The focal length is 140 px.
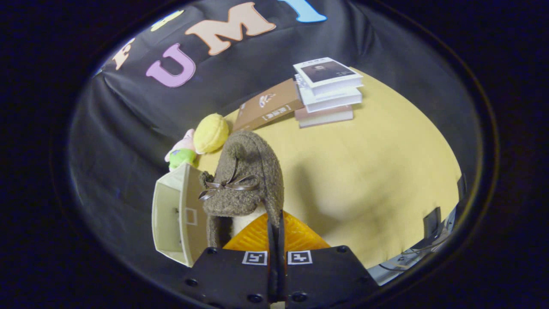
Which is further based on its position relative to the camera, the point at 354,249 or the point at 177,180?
the point at 177,180

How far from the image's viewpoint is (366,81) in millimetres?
390

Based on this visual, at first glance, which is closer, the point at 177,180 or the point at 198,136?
the point at 177,180

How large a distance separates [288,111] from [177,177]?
0.39 metres

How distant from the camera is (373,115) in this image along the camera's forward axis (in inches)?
12.66

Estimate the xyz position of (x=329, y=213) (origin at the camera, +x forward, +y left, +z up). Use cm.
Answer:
(27.2, -11.4, -13.3)

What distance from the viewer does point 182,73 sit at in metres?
0.49

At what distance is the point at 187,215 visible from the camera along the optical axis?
21.1 cm

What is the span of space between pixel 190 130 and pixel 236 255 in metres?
0.77

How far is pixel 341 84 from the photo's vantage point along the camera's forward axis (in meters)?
0.31

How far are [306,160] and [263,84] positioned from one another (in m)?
0.58

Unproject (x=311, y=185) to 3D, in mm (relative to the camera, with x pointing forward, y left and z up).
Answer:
(318, -80, -69)

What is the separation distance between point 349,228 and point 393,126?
321mm

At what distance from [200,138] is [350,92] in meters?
0.53

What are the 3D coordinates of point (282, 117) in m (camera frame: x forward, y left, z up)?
(0.453, -0.017, 0.162)

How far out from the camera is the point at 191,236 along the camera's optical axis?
19.2cm

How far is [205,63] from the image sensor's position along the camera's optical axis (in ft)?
1.58

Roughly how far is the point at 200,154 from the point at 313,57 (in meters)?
0.78

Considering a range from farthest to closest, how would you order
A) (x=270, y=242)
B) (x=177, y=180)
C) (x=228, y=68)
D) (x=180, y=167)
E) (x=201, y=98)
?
1. (x=201, y=98)
2. (x=228, y=68)
3. (x=177, y=180)
4. (x=180, y=167)
5. (x=270, y=242)

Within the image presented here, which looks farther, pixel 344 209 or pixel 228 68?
pixel 228 68

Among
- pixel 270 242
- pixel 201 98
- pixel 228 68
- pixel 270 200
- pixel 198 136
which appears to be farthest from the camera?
pixel 201 98

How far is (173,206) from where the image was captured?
1.103ft

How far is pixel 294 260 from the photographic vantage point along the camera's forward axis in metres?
0.06
